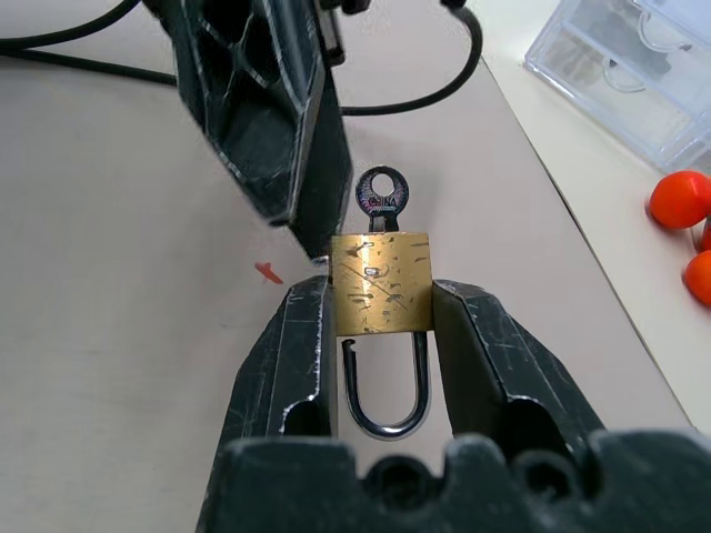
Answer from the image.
Tell me how far into the scene pixel column 638, row 398 sits, measured from the camera. A rough figure will do. Tell me briefly.
The camera sees pixel column 638, row 398 at a depth of 0.23 metres.
Tell me how far into the scene pixel column 224, row 321 sits, measured from the camera. A rough figure will do. Tell me briefly.
The camera sees pixel column 224, row 321 at a depth of 0.19 metres.
Tell me how far into the scene pixel column 619, row 117 sits, measured from the camera. A rough figure will do. Tell me briefly.
The camera sees pixel column 619, row 117 at a depth of 0.37 metres.
Tell me how far into the scene pixel column 638, row 34 sits, measured from the camera. A rough figure will do. Tell me briefly.
The camera sees pixel column 638, row 34 at a depth of 0.33 metres.
Tell me how far into the scene pixel column 127, row 331 sits, measured from the camera. A rough figure will do. Tell me briefly.
The camera sees pixel column 127, row 331 at a depth of 0.17 metres.
Tell me how far into the scene pixel column 669, row 343 sits, measured from the camera. A rough figure will do. Tell me briefly.
The camera sees pixel column 669, row 343 at a depth of 0.26 metres.
